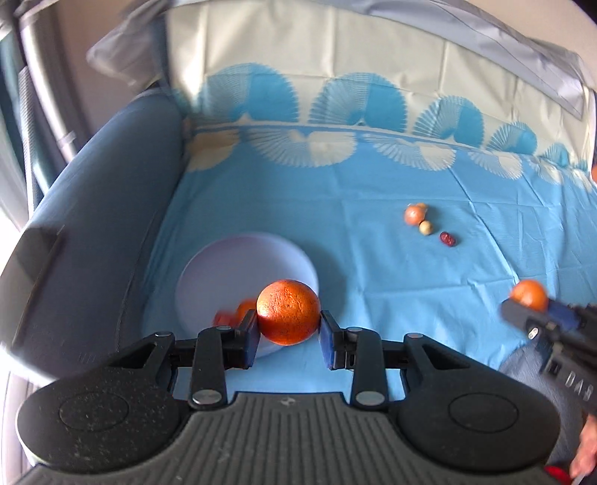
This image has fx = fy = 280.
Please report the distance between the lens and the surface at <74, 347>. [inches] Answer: 8.5 inches
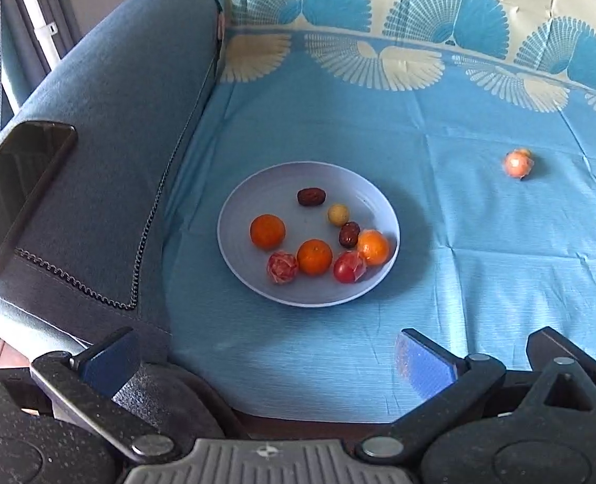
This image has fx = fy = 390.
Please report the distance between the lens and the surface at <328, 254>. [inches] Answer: 15.7 inches
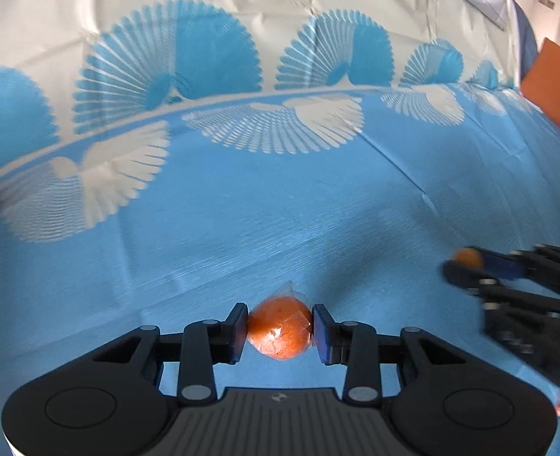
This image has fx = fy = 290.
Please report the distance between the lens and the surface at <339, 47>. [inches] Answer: 16.0 inches
